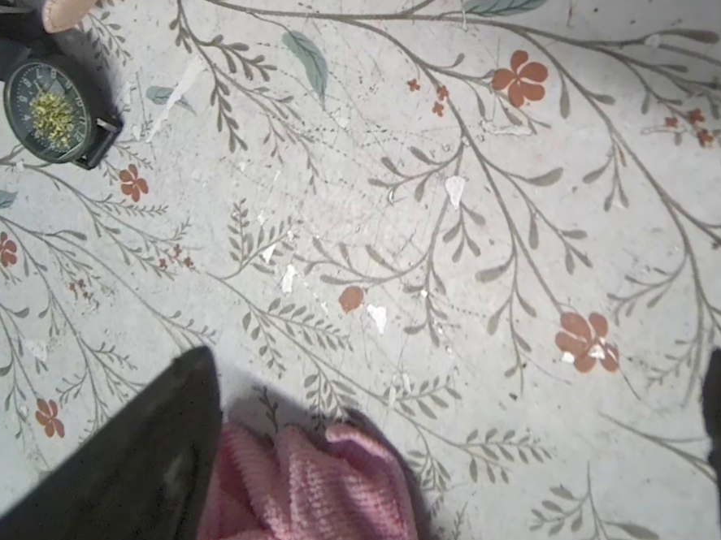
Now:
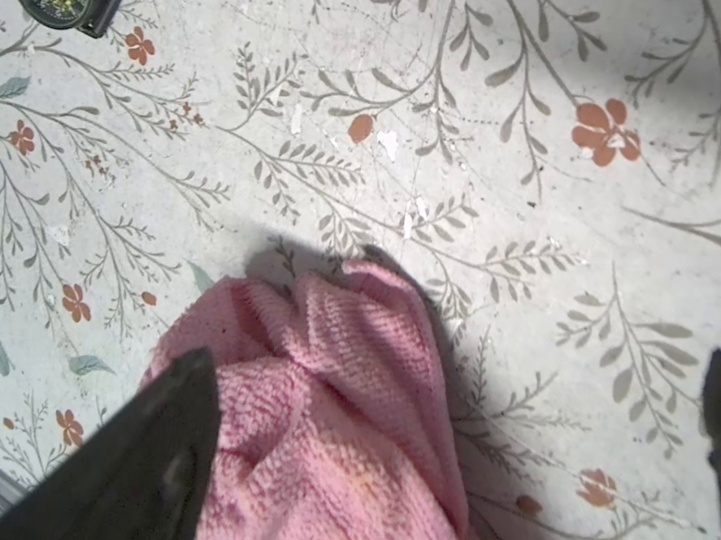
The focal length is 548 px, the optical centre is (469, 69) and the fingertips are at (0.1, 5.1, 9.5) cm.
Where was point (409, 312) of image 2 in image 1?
[389, 485]
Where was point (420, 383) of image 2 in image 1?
out of view
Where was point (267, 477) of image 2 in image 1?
out of view
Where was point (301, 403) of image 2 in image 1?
out of view
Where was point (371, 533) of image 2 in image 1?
out of view
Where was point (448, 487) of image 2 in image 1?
out of view
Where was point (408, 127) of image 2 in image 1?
[398, 306]
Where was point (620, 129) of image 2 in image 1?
[601, 341]
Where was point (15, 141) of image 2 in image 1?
out of view
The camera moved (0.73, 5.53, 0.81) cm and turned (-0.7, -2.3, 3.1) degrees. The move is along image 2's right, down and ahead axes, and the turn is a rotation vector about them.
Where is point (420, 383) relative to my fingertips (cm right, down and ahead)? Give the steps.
In image 1: out of view, so can't triangulate
Depth by eye ~ 17.3 cm
Right of the camera ~ -1.5 cm
Down from the camera ~ 9.3 cm
Offset = (right, down, depth) - fingertips = (-1.5, 9.3, 17.3) - (0.1, 5.1, 9.5) = (-1.6, 4.2, 7.8) cm
Between the fingers? no
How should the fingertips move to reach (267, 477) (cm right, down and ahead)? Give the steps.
In image 1: out of view, so can't triangulate
Depth by eye ~ 15.2 cm
Right of the camera ~ -5.6 cm
Down from the camera ~ 10.6 cm
Offset = (right, down, depth) - fingertips = (-5.6, 10.6, 15.2) - (0.1, 5.1, 9.5) = (-5.7, 5.5, 5.7) cm
Between the fingers? no
